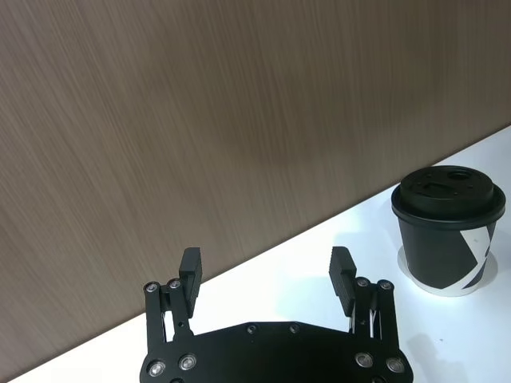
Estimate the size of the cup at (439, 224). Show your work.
Physical size ≈ 12.4 cm
Edge pixels: (419, 286), (460, 166)
Apparent size = sqrt((460 - 419)^2 + (286 - 166)^2) = 127 px
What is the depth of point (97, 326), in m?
0.382
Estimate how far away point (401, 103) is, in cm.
47.8
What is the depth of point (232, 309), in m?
0.366
